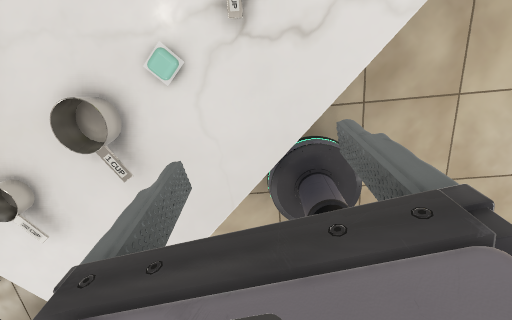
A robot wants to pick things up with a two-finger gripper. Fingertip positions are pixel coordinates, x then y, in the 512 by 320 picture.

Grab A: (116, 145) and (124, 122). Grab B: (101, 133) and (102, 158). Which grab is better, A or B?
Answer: B

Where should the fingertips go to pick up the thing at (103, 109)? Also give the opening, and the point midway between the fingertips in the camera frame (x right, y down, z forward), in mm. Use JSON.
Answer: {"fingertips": [[88, 156], [94, 134]], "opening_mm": 41, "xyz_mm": [-264, -23, 418]}

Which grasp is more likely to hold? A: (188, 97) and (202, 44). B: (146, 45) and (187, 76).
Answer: B

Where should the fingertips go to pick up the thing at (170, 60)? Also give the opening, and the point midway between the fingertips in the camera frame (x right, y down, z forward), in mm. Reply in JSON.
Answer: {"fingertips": [[146, 50], [182, 79]], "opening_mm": 65, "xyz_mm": [-135, -141, 386]}

